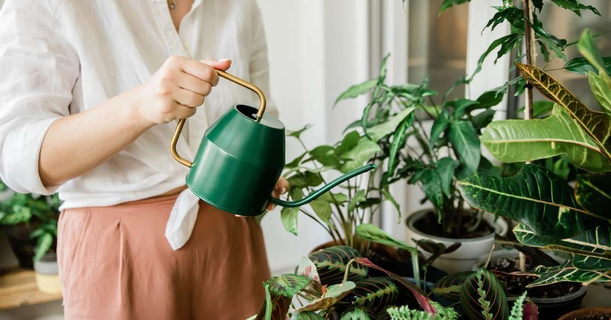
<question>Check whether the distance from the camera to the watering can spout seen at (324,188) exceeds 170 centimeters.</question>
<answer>No.</answer>
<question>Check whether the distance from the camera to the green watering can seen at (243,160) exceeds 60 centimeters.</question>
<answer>Yes.</answer>
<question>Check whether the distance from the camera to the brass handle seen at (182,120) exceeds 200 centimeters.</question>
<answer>No.</answer>
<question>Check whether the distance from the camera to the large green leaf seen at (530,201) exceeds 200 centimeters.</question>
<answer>No.</answer>
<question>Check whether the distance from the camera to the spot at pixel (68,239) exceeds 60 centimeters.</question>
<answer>Yes.</answer>
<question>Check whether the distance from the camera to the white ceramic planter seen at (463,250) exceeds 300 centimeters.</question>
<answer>No.</answer>
